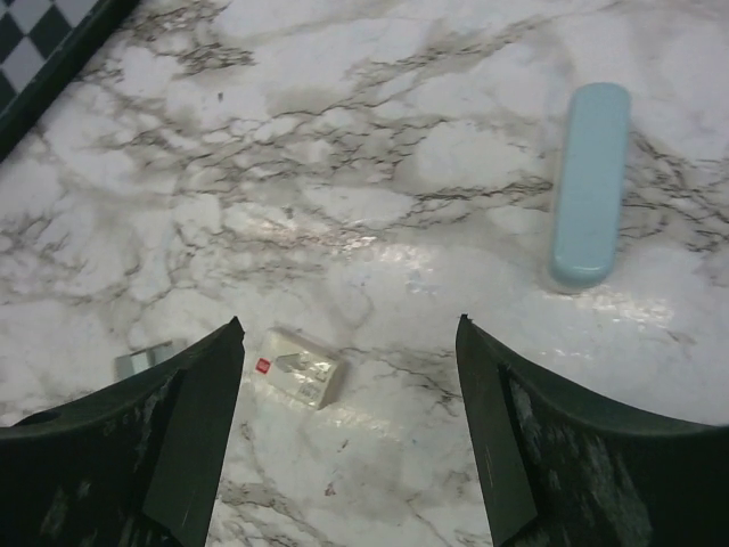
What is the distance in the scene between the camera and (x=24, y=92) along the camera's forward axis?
1.198 feet

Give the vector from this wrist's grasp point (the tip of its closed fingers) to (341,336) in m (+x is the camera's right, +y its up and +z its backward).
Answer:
(-0.011, -0.020, -0.140)

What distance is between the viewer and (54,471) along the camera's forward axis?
0.198 ft

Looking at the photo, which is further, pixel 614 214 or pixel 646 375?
pixel 646 375

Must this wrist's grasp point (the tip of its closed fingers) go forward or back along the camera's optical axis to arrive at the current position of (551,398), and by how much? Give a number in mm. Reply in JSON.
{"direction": "back", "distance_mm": 65}

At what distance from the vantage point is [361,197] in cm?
29.4

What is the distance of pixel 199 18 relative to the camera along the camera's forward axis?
13.61 inches

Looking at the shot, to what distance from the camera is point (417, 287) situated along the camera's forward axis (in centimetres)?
27.8

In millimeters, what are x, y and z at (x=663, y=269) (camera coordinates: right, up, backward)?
(160, 3, -240)

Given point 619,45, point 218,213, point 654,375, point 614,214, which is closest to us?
point 614,214

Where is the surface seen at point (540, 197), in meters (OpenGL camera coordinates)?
(0.101, 0.046, -0.262)

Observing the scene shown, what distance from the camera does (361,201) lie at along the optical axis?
29.3cm

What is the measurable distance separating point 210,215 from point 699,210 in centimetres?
30.7

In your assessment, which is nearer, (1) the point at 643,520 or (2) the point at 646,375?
(1) the point at 643,520

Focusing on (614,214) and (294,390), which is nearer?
(614,214)

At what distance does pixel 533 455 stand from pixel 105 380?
351 mm

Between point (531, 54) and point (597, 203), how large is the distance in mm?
119

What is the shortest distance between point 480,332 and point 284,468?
0.698 ft

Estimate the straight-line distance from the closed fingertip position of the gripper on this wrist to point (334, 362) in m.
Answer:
0.129

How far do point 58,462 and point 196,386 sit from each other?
48 millimetres

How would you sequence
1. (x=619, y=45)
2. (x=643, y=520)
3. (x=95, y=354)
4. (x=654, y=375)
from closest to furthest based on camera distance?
1. (x=643, y=520)
2. (x=654, y=375)
3. (x=619, y=45)
4. (x=95, y=354)

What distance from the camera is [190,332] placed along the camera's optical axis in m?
0.322

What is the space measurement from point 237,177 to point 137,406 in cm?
26.3

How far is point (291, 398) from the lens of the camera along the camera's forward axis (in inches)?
11.62

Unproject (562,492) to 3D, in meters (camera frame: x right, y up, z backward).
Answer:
(0.031, -0.034, -0.070)

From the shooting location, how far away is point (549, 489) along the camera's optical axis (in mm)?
75

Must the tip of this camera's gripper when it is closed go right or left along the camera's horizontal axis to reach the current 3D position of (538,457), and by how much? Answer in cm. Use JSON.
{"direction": "right", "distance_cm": 3.7}
